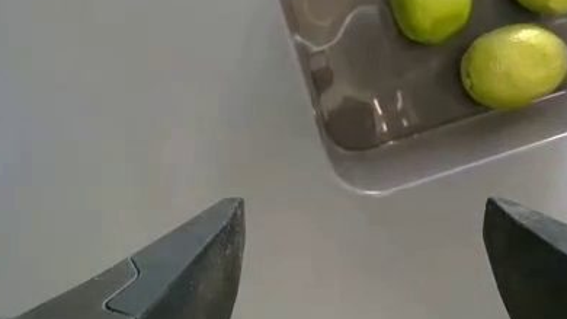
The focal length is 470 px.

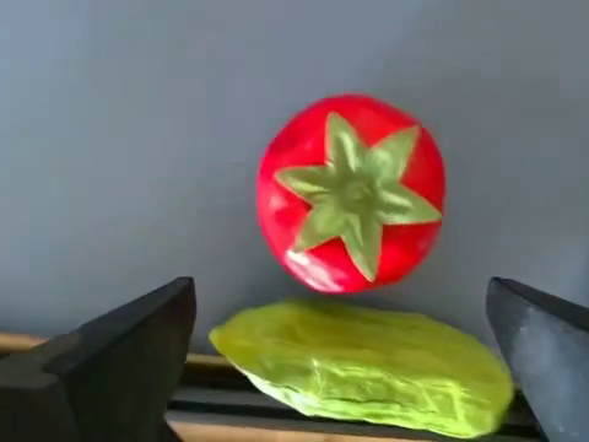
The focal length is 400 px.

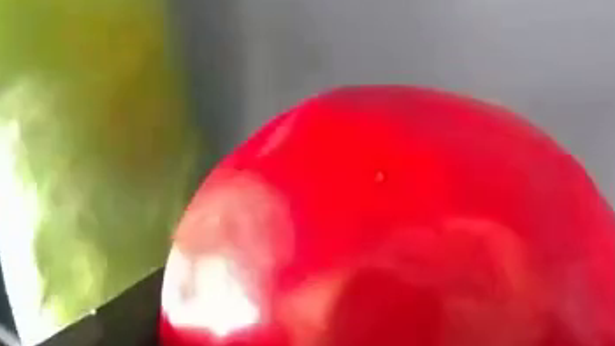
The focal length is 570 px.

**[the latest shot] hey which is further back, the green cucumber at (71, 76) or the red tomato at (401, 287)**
green cucumber

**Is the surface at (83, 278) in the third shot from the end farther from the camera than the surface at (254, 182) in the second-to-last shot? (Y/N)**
Y

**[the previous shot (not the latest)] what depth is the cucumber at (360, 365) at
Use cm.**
14.6

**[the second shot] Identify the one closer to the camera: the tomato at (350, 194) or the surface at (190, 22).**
tomato at (350, 194)

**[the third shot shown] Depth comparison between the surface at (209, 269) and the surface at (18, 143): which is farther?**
surface at (18, 143)

